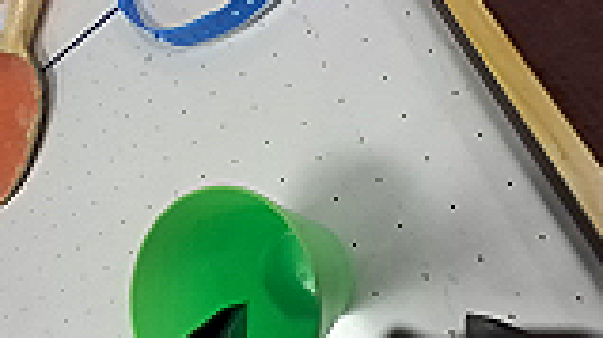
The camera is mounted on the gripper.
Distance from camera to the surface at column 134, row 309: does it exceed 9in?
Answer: no
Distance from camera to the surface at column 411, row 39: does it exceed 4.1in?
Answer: yes
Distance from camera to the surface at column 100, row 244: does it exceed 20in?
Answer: no
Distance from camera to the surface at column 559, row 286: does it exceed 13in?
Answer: no
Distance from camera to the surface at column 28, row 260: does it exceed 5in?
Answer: yes
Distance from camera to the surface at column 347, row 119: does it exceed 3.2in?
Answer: yes
